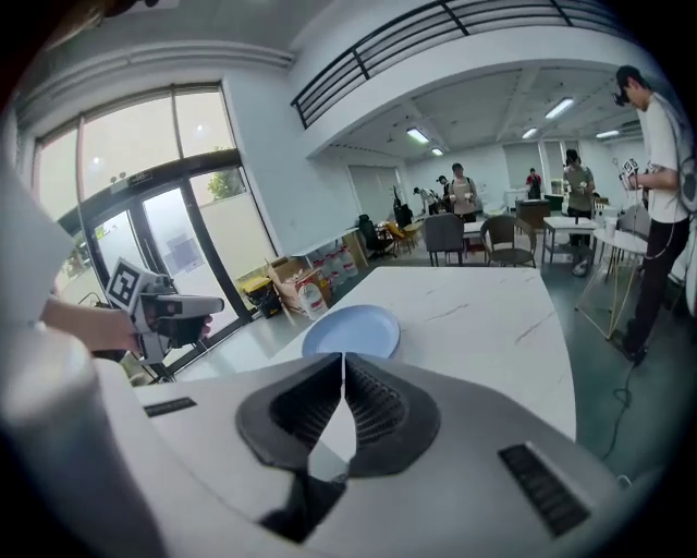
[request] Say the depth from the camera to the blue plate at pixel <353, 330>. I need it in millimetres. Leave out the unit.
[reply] 463
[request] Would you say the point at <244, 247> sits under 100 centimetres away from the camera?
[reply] No.
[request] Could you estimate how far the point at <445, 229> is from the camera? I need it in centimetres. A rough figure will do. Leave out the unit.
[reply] 146
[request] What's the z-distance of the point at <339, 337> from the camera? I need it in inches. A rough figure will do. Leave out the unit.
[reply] 18
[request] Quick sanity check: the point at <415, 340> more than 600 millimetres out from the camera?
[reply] No.
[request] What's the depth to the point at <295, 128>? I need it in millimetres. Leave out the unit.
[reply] 2504
